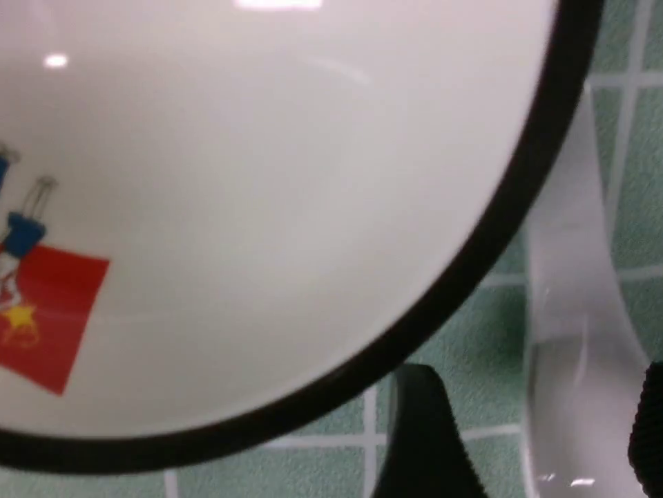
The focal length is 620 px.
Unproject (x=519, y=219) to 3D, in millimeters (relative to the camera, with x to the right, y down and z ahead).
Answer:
(21, -3, 71)

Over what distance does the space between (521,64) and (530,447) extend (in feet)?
0.352

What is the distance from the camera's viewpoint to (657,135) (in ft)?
0.404

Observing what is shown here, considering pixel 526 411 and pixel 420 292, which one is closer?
pixel 420 292

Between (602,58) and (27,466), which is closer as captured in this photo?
(27,466)

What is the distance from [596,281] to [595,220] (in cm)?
1.4

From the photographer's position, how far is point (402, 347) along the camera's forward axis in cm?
7.5

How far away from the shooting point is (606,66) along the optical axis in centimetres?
11.8

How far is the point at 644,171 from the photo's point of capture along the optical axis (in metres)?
0.126

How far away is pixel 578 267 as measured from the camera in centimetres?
13.2

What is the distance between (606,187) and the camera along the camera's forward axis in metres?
0.126

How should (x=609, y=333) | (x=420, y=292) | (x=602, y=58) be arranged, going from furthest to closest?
(x=609, y=333) → (x=602, y=58) → (x=420, y=292)

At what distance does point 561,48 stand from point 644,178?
2.81 inches

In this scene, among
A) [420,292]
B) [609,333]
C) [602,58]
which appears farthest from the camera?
[609,333]

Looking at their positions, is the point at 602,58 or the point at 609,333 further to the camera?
the point at 609,333

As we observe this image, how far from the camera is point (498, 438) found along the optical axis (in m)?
0.147

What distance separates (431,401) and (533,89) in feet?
0.179

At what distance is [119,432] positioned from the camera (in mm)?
77

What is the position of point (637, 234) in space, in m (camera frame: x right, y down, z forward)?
(0.062, -0.003, 0.131)

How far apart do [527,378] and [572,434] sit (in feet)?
0.065

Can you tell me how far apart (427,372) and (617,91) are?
0.206 feet

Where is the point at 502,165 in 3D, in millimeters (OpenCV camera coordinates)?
(19, -9, 69)

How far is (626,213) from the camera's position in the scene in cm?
12.9
